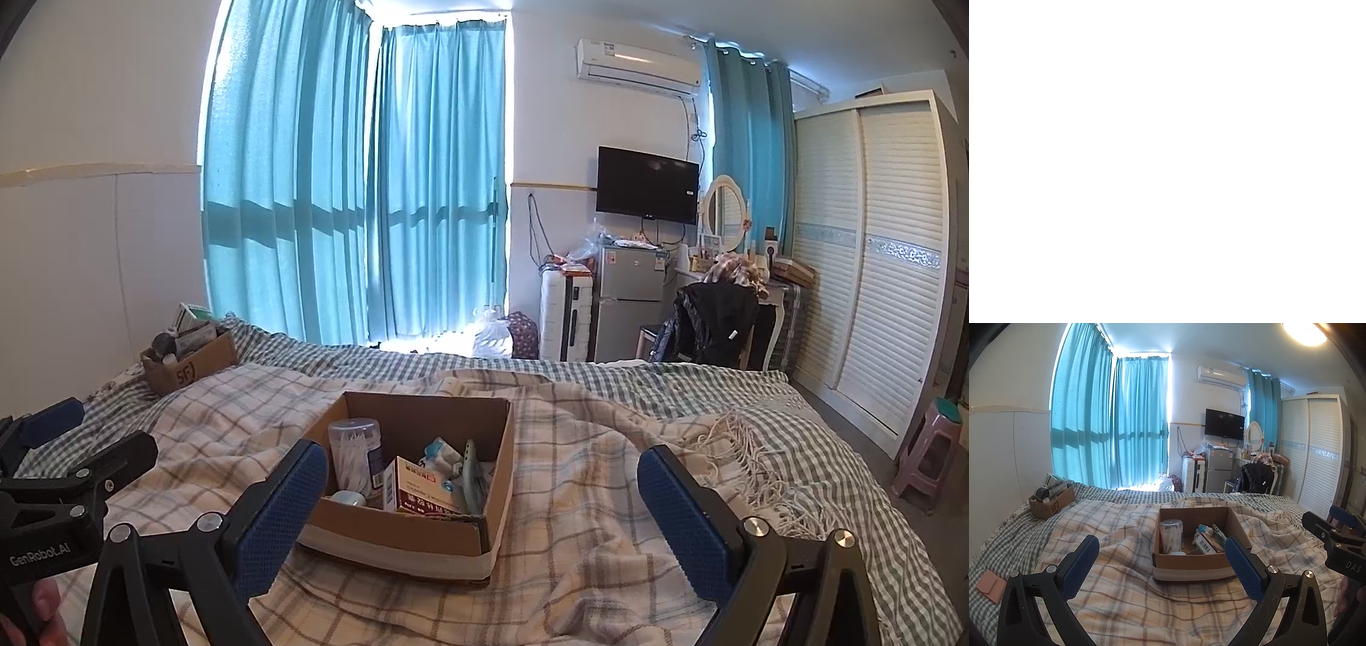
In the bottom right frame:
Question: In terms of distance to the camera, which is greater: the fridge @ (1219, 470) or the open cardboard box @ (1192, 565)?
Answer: The fridge

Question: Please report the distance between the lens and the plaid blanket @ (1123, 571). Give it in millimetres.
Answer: Approximately 305 mm

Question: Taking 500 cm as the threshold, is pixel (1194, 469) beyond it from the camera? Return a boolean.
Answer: False

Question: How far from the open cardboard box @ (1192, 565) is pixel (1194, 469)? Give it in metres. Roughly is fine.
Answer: Approximately 1.91 m

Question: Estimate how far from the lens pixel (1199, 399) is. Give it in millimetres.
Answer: Approximately 2089 mm

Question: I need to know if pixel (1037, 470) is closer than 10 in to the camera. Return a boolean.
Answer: False

